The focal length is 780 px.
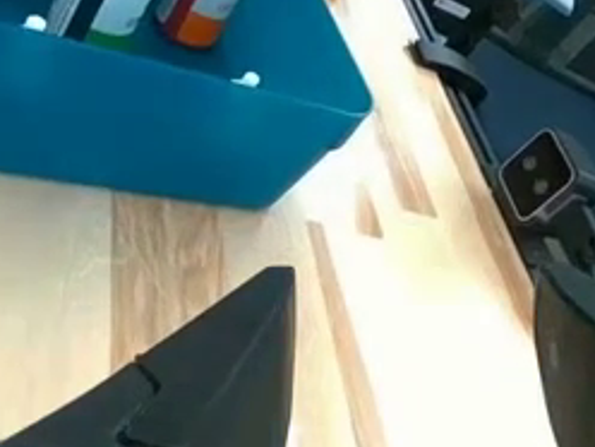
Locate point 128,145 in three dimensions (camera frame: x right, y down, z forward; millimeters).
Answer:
(-62, -29, 291)

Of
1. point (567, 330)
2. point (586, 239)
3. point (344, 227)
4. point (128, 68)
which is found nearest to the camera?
point (567, 330)

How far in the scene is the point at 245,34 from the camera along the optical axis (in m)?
0.402

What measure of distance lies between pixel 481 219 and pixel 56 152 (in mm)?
257

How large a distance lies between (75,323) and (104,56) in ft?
0.289

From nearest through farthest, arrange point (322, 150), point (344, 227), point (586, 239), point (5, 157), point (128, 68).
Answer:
point (128, 68) → point (5, 157) → point (322, 150) → point (344, 227) → point (586, 239)

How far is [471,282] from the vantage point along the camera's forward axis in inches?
15.93

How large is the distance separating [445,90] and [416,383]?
28.1 centimetres

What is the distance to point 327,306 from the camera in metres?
0.334

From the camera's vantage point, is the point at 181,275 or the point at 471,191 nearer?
the point at 181,275

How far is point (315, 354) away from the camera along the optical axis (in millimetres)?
312

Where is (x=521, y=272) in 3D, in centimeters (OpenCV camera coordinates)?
(12.8, 2.8, 43.7)

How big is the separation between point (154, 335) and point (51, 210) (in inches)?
2.40

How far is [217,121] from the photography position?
29.1cm

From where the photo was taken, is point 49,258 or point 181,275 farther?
point 181,275

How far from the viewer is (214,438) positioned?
0.069 metres

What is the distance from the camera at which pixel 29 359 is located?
248mm

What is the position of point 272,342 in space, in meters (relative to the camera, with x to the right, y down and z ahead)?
(-0.003, 0.013, 0.088)

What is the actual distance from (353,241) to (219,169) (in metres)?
0.089

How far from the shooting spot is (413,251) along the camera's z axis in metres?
0.395

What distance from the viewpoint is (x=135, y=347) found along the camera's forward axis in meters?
0.272

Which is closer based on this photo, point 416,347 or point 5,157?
point 5,157

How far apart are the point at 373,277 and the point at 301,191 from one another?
55 mm
